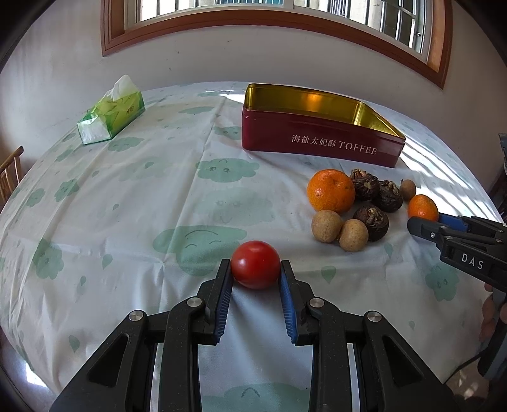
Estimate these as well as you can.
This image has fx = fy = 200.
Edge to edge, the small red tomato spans one inch.
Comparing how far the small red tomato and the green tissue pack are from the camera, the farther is the green tissue pack.
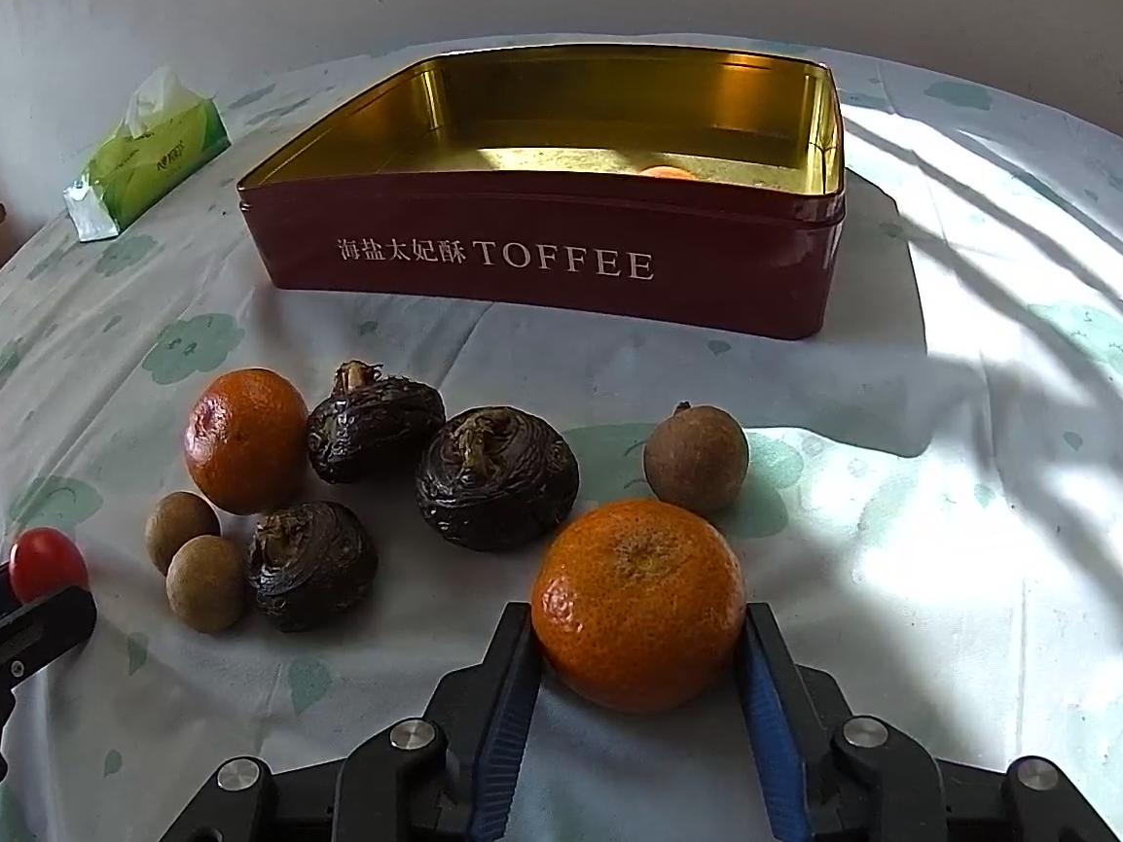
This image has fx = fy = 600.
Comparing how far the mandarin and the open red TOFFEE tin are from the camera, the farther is the open red TOFFEE tin.
